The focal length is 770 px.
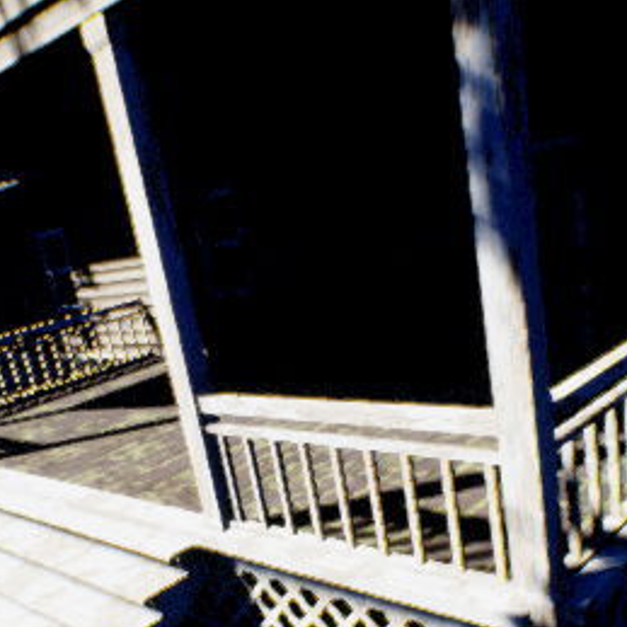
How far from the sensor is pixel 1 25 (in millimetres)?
5721

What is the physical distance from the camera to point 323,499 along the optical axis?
233 inches

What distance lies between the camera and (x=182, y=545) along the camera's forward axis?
551cm

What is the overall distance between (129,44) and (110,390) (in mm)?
7552

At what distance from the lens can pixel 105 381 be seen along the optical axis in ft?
41.6

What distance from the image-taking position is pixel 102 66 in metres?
5.08

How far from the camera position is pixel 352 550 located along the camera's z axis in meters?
4.67

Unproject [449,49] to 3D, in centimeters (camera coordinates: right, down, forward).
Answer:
(141, -270, 915)

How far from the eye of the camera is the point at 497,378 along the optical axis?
3.69m

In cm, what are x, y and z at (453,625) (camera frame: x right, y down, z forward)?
(81, 181, 428)

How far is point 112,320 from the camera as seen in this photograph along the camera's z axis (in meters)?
13.6

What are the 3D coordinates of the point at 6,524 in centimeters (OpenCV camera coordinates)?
(-306, 210, 723)

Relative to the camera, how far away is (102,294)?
14813 millimetres
